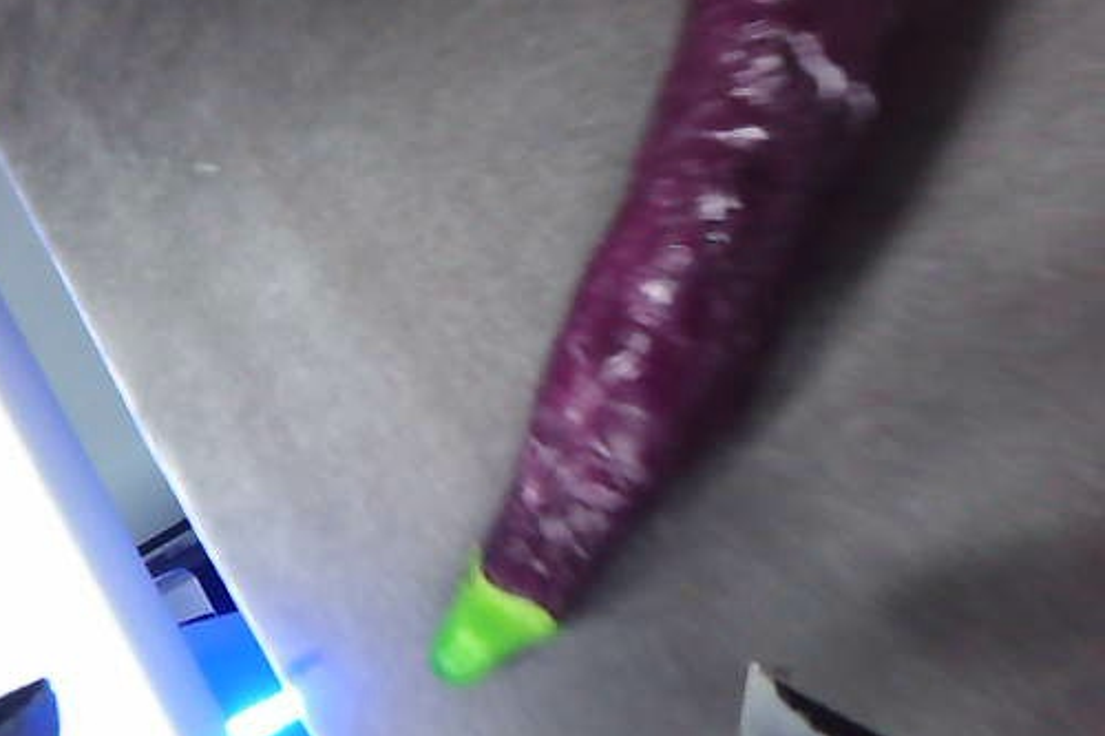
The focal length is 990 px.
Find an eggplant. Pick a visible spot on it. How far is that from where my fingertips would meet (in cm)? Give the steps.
Where the fingertips would meet: at (414, 701), depth ≈ 13.4 cm
Eggplant: at (686, 314), depth ≈ 16.1 cm
Ahead = object depth - fingertip depth = 16.1 - 13.4 = 2.7 cm
Right of the fingertips ≈ 4.4 cm
Down from the fingertips ≈ -5.7 cm
Distance = √(ahead² + right² + down²) = √(2.7² + 4.4² + (-5.7)²) = 7.7 cm
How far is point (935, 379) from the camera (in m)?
0.180
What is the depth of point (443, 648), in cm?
19.6
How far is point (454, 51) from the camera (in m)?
0.198
